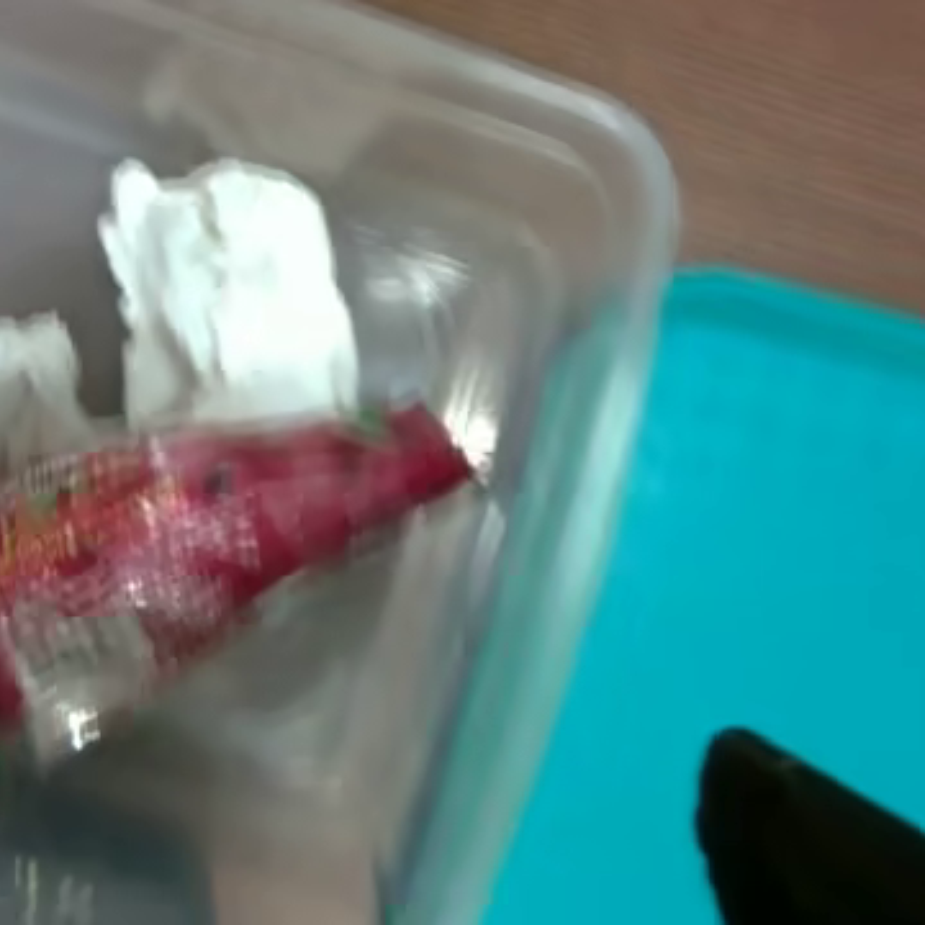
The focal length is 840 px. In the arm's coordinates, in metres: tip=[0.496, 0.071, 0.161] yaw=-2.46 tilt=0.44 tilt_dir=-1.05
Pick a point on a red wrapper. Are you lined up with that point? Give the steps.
Red wrapper: pixel (78, 576)
Going straight down, the gripper lands at: (310, 593)
Gap right in the picture ≈ -0.057 m
Gap up in the picture ≈ 0.004 m
Picture right, in the arm's axes = (cos(yaw), sin(yaw)) = (cos(-2.46), sin(-2.46)) = (-0.777, -0.630)
Picture up, in the arm's axes = (-sin(yaw), cos(yaw)) = (0.630, -0.777)
Move = gap right · picture right + gap up · picture up = -0.057 · (-0.777, -0.630) + 0.004 · (0.630, -0.777) = (0.047, 0.033) m
New position = tip + move = (0.496, 0.071) + (0.047, 0.033) = (0.543, 0.104) m
Distance to move = √(0.047² + 0.033²) = 0.057 m
Lined up (within 0.02 m)? 0.057 ≥ 0.02, so no
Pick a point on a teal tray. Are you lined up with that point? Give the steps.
Teal tray: pixel (885, 599)
Going straight down, the gripper lands at: (310, 593)
Gap right in the picture ≈ 0.181 m
Gap up in the picture ≈ -0.012 m
Picture right, in the arm's axes = (cos(yaw), sin(yaw)) = (cos(-2.46), sin(-2.46)) = (-0.777, -0.630)
Picture up, in the arm's axes = (-sin(yaw), cos(yaw)) = (0.630, -0.777)
Move = gap right · picture right + gap up · picture up = 0.181 · (-0.777, -0.630) + (-0.012) · (0.630, -0.777) = (-0.148, -0.105) m
New position = tip + move = (0.496, 0.071) + (-0.148, -0.105) = (0.348, -0.034) m
Distance to move = √((-0.148)² + (-0.105)²) = 0.181 m
Lined up (within 0.02 m)? 0.181 ≥ 0.02, so no
